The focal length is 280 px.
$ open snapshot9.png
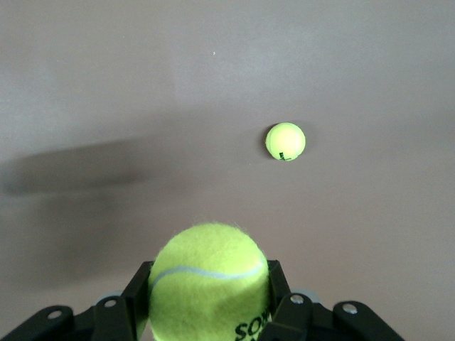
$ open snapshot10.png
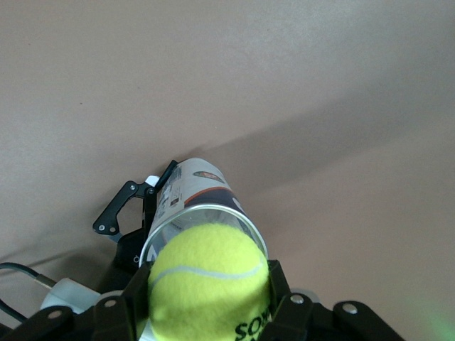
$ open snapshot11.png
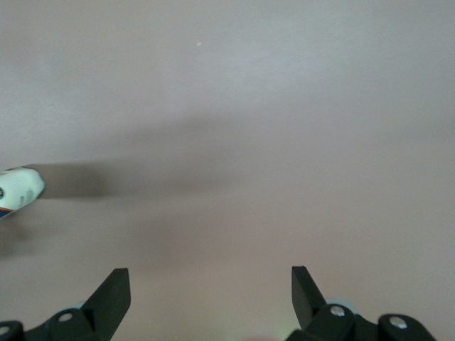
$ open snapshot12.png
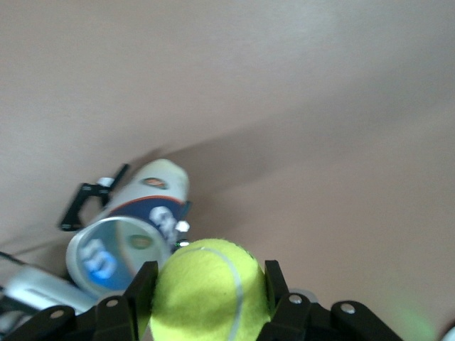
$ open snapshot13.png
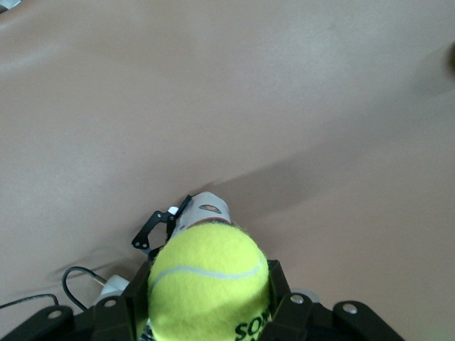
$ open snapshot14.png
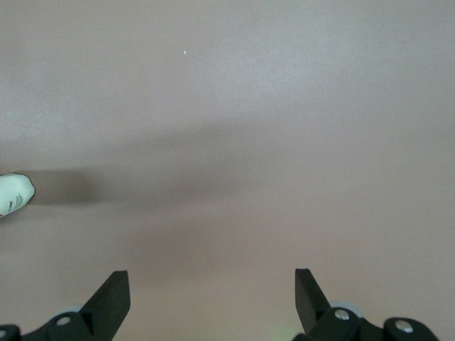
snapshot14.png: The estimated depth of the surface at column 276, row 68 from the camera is 518 mm.
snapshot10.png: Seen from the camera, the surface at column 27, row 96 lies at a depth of 306 mm.
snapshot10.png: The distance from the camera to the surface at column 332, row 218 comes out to 392 mm.
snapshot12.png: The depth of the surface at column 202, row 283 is 131 mm.
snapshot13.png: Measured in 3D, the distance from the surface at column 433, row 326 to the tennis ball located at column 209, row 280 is 598 mm.
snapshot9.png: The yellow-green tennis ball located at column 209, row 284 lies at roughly 117 mm from the camera.
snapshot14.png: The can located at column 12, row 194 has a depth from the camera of 517 mm.
